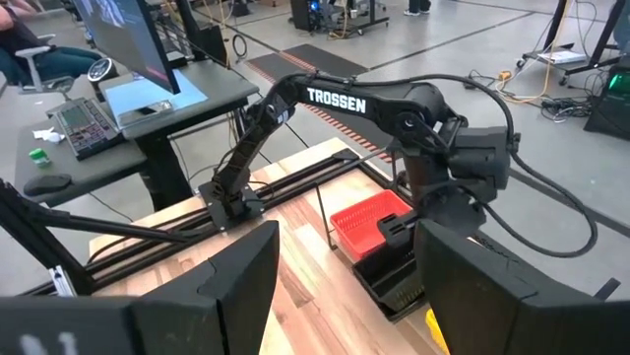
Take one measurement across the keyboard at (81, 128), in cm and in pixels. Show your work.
Physical span ≈ 15.4 cm
Opposite edges: (67, 137), (106, 115)
Apparent span = √((106 - 67)² + (137 - 115)²) = 45 px
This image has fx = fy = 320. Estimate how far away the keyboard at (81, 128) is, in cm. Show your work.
Distance from the camera = focal length · physical span / apparent span = 320 · 15.4 / 45 = 109.5 cm
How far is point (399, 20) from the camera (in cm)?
547.8
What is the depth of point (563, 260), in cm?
161.1
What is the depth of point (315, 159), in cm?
100.8
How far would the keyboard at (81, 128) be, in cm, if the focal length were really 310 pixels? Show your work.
Distance from the camera = focal length · physical span / apparent span = 310 · 15.4 / 45 = 106.1 cm
